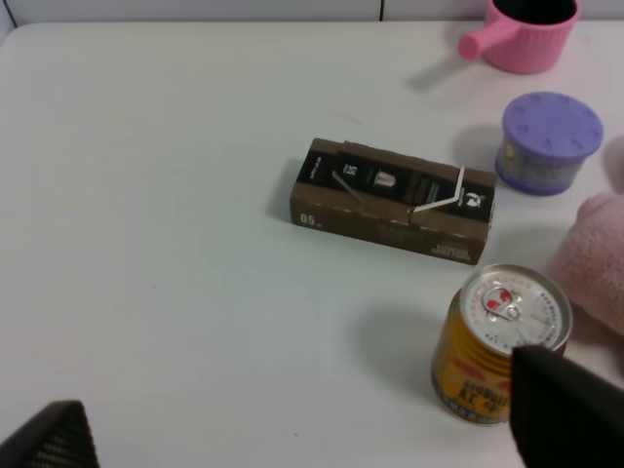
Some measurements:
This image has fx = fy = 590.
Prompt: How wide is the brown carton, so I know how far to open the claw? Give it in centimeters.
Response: About 7.6 cm

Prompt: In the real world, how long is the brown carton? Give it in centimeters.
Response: About 15.3 cm

